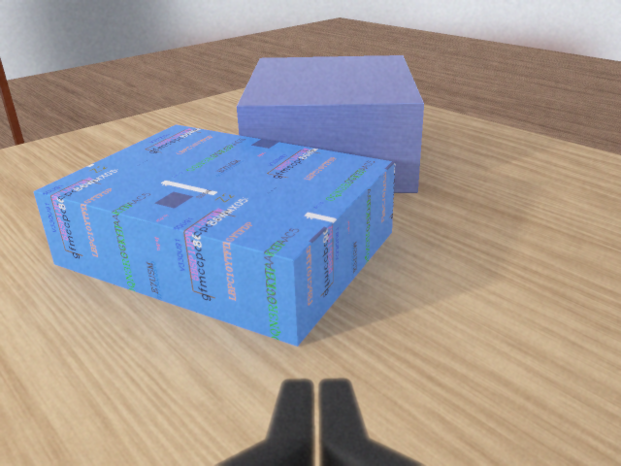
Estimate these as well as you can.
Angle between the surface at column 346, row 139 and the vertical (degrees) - 0°
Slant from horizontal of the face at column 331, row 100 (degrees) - 1°
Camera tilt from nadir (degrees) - 61°
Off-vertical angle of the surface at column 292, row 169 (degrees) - 90°
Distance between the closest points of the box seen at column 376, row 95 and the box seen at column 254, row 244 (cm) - 1.0 centimeters
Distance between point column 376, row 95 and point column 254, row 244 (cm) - 26.8 centimeters
